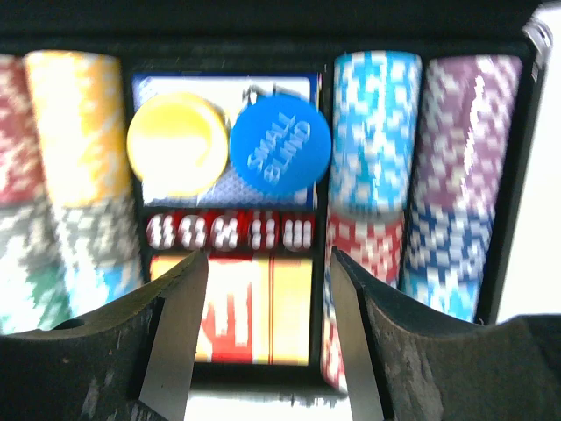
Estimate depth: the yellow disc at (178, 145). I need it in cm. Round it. 17 cm
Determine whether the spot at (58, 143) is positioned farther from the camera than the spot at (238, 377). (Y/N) N
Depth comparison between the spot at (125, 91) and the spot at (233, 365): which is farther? The spot at (233, 365)
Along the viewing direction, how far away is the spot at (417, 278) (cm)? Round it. 18 cm
